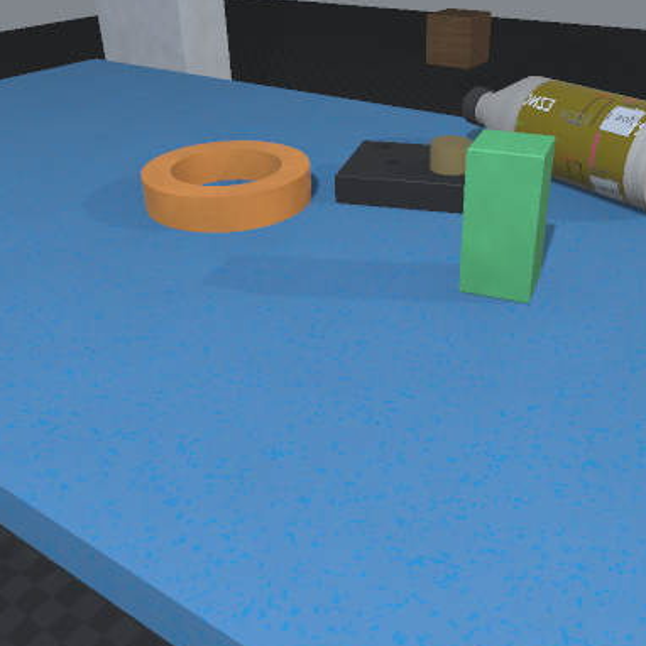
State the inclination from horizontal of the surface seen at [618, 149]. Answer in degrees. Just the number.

72

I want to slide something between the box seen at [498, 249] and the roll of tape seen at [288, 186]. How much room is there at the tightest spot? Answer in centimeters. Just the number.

13.3

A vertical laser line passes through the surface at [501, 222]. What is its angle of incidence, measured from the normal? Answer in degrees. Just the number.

90

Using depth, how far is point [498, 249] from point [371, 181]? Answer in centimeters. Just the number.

14.4

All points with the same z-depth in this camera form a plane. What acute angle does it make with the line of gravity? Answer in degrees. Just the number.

32

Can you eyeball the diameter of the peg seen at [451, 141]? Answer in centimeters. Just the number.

2.8

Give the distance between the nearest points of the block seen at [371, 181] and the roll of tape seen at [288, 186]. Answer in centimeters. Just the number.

1.8

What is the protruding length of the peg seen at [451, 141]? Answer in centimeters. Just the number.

1.9

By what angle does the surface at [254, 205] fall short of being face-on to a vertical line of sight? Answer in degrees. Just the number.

90

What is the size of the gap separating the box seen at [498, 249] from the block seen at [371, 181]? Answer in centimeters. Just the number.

7.3

